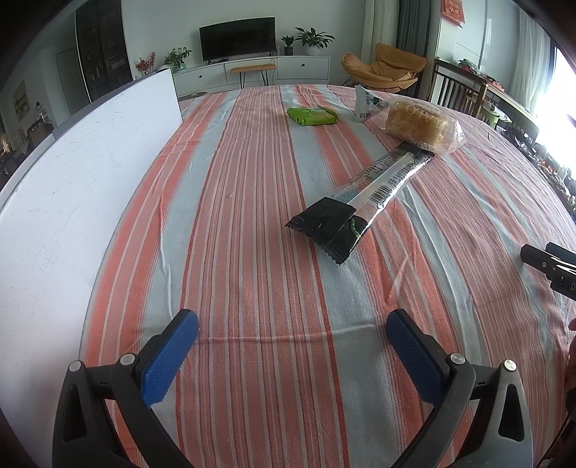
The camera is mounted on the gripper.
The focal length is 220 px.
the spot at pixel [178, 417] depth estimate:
78 millimeters
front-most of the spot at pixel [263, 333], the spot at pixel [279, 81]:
the spot at pixel [263, 333]
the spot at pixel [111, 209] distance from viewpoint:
148 millimeters
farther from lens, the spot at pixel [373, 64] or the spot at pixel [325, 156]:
the spot at pixel [373, 64]
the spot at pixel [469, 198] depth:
181 millimeters
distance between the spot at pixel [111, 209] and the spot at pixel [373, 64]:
2467 millimeters
